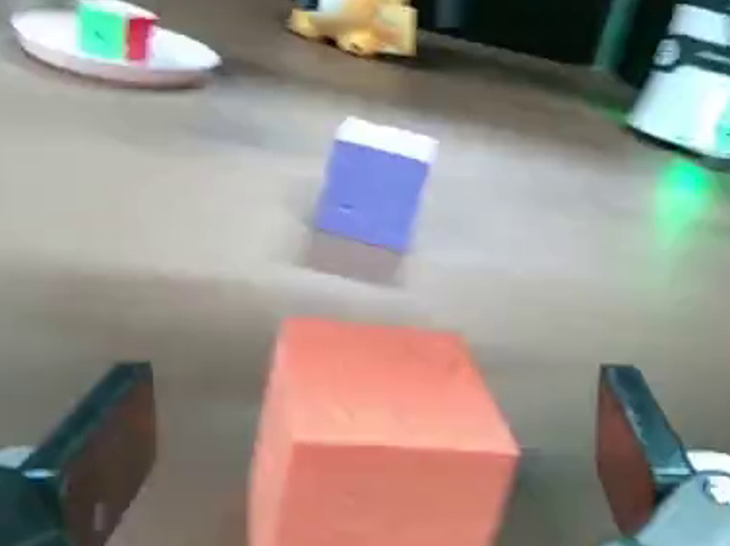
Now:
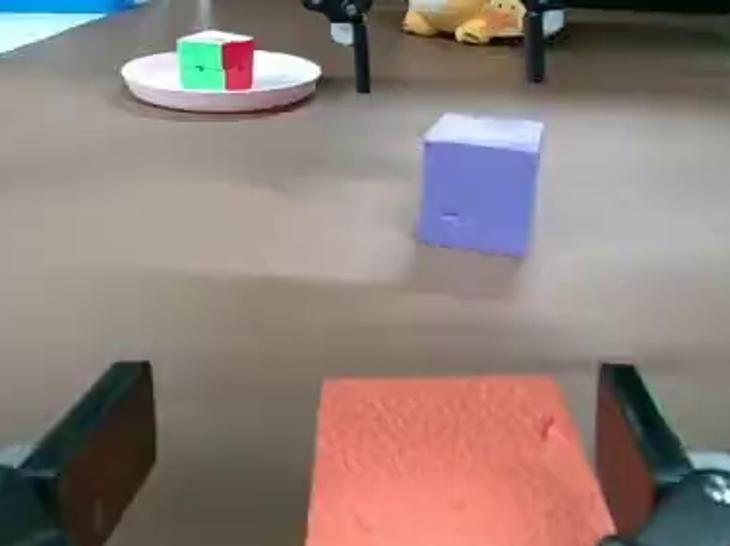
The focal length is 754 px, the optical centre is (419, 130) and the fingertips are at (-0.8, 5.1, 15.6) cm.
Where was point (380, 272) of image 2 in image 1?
[277, 252]
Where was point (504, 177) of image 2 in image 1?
[398, 180]
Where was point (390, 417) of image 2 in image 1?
[345, 344]
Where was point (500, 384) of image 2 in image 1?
[421, 336]
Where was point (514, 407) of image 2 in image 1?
[433, 352]
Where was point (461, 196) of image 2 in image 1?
[359, 192]
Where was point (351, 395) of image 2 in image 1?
[309, 329]
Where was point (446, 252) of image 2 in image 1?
[337, 240]
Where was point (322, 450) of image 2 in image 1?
[294, 364]
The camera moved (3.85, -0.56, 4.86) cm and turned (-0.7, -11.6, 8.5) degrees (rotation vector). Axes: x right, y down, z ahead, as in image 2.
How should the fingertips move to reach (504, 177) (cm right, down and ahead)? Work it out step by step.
Match in image 1: (398, 180)
Lens distortion: small
With the camera's turn undone = (398, 180) rotated by (0.7, 11.6, -8.5) degrees = (559, 163)
Disparity in x = 559 − 504 = 55 px
Pixels from centre = 559 − 419 = 140 px
Depth = (focal length × move right − pixels from centre × move ahead) ÷ disparity = (754 × 3.85 − 140 × 4.86) ÷ 55 = (2902.9 − 680.4) ÷ 55 = 2222.5 ÷ 55 = 40.4 cm
Right of the camera = (x − centre x) × depth ÷ focal length = (504 − 419) × 40.4 ÷ 754 = 4.6 cm
Down from the camera = (y − centre y) × depth ÷ focal length = (177 − 130) × 40.4 ÷ 754 = 2.5 cm
Offset = (right, down, depth) − fingertips = (4.6, 2.5, 40.4) − (-0.8, 5.1, 15.6) = (5.4, -2.6, 24.8) cm
Is that point where the fingertips would close? no
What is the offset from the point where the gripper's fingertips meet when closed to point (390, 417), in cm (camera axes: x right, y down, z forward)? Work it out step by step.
Match in image 1: (345, 344)
Lens distortion: small
With the camera's turn undone = (345, 344) rotated by (0.7, 11.6, -8.5) degrees = (530, 332)
Disparity in x = 530 − 390 = 140 px
Pixels from centre = 530 − 419 = 111 px
Depth = (focal length × move right − pixels from centre × move ahead) ÷ disparity = (754 × 3.85 − 111 × 4.86) ÷ 140 = (2902.9 − 539.46) ÷ 140 = 2363.44 ÷ 140 = 16.9 cm
Right of the camera = (x − centre x) × depth ÷ focal length = (390 − 419) × 16.9 ÷ 754 = -0.6 cm
Down from the camera = (y − centre y) × depth ÷ focal length = (417 − 130) × 16.9 ÷ 754 = 6.4 cm
Offset = (right, down, depth) − fingertips = (-0.6, 6.4, 16.9) − (-0.8, 5.1, 15.6) = (0.2, 1.3, 1.3) cm
Is that point where the fingertips would close? maybe
